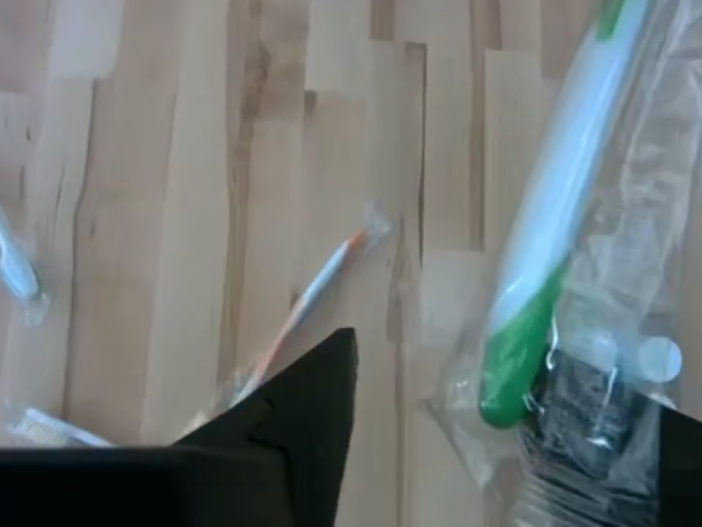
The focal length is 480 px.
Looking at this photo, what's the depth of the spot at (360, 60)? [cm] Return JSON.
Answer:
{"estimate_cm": 34.6}
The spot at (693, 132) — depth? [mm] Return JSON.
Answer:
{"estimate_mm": 339}
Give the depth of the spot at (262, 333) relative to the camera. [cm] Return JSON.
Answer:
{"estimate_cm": 31.5}
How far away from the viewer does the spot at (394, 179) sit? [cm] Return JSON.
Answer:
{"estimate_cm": 33.2}
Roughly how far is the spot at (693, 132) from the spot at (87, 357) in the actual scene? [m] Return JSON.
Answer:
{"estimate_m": 0.458}
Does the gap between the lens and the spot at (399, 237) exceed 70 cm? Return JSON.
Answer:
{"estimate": false}
